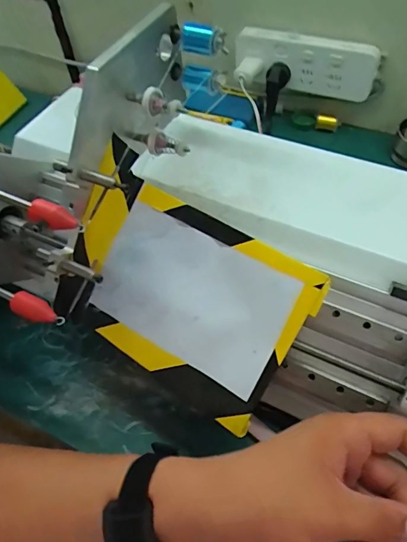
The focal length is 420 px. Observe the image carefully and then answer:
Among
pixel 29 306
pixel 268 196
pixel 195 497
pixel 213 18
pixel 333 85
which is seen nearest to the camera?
pixel 195 497

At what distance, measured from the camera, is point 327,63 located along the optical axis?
599 mm

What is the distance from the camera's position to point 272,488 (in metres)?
0.260

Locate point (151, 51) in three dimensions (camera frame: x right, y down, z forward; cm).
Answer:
(-4.6, -19.6, 37.5)

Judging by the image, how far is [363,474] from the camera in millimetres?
286

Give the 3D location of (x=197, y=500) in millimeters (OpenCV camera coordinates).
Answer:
(-4, 145, 264)

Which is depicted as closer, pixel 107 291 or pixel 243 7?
pixel 107 291

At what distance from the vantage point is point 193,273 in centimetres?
37.0

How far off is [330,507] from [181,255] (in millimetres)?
222

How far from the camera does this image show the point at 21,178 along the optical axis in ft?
1.433

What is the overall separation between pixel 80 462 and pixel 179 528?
10.0cm

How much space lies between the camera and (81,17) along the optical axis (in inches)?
32.77

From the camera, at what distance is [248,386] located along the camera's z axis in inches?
13.31

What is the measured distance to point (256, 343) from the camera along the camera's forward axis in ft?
1.108

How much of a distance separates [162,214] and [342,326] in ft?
0.608

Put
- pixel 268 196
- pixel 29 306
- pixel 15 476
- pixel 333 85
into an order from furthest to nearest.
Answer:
pixel 333 85 → pixel 268 196 → pixel 29 306 → pixel 15 476

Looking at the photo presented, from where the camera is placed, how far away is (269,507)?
252mm

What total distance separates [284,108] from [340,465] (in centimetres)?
56.4

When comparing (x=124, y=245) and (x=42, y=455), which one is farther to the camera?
(x=124, y=245)

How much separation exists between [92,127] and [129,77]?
0.203ft

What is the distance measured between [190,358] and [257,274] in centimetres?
9.3

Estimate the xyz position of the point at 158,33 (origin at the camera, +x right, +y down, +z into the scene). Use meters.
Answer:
(-0.040, -0.210, 0.371)

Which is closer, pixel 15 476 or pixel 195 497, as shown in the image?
pixel 195 497
